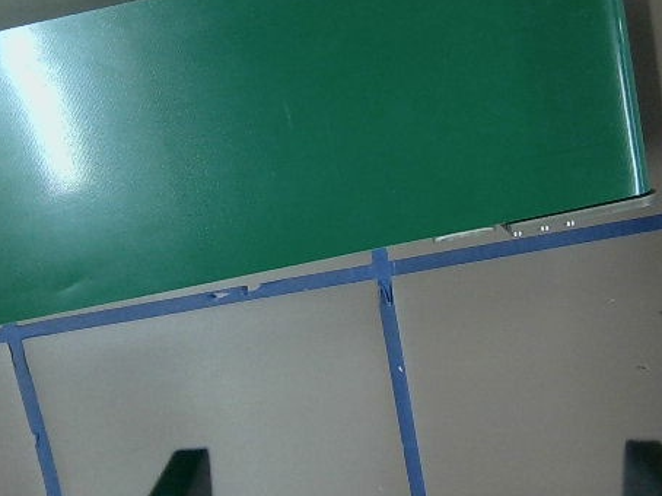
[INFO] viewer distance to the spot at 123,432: 0.466 metres.
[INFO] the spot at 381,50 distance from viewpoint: 0.337 metres.
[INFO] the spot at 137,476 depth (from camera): 0.473 metres.
